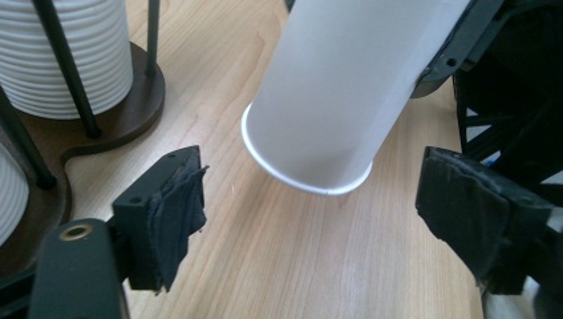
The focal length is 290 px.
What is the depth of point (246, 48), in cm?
28.6
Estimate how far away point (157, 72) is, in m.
0.218
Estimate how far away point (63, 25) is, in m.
0.130
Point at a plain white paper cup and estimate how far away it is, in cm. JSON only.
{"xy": [359, 45], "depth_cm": 10.0}
